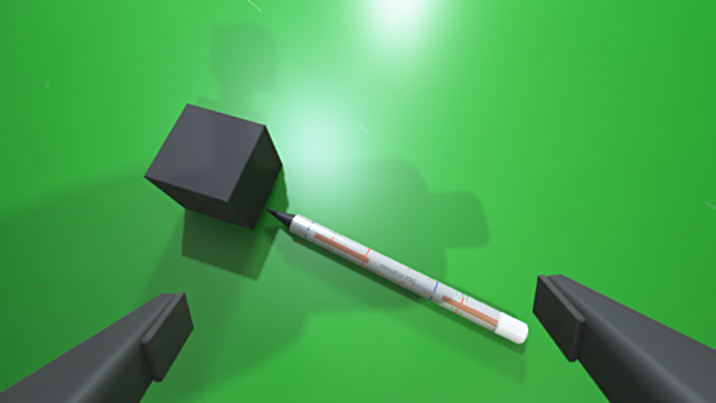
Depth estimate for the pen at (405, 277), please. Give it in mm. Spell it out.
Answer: One hundred sixty-one millimetres
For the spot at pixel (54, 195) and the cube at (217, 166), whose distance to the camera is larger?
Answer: The spot at pixel (54, 195)
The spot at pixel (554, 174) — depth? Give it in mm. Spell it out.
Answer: One hundred eighty-eight millimetres
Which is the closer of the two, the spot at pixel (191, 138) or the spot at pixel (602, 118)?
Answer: The spot at pixel (191, 138)
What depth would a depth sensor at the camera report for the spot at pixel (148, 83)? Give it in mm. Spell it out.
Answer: Two hundred twelve millimetres
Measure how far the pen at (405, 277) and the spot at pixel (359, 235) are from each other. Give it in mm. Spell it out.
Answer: Thirty-one millimetres
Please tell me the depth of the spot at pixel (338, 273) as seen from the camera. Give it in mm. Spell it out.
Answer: One hundred seventy millimetres
